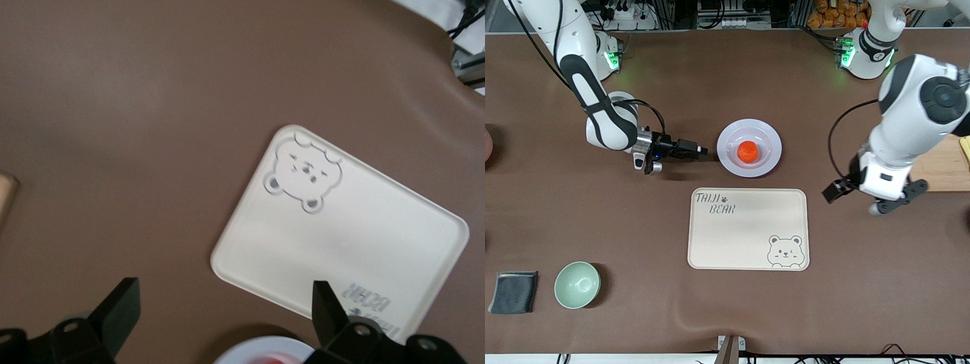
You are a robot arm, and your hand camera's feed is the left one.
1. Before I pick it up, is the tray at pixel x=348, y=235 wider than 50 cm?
no
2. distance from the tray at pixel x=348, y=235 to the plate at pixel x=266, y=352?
approx. 23.0 cm
